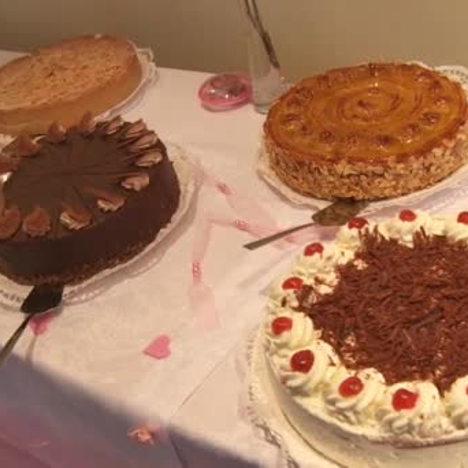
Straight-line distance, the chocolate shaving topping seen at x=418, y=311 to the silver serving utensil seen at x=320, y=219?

Estimated: 10.1 inches.

